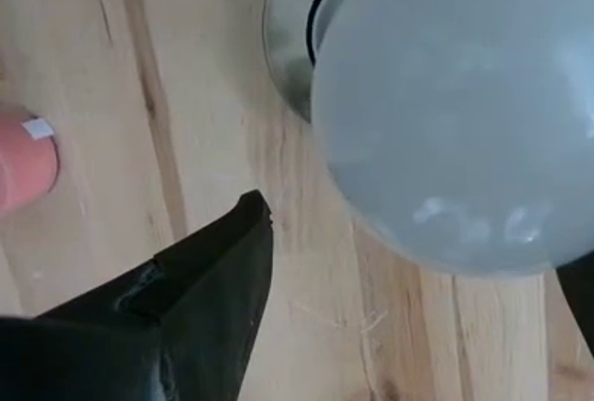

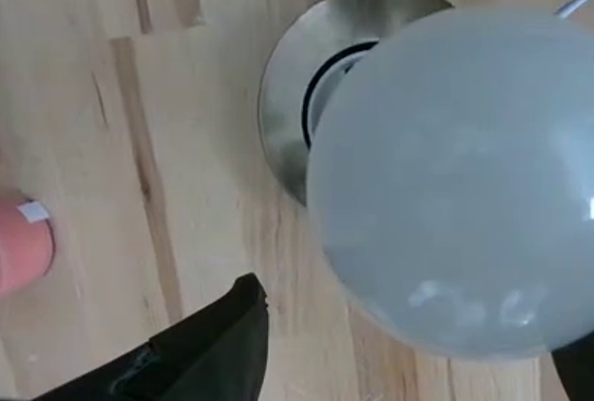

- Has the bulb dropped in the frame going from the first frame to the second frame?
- Yes
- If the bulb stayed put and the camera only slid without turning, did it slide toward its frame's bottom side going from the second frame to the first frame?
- Yes
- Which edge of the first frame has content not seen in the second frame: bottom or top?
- Bottom
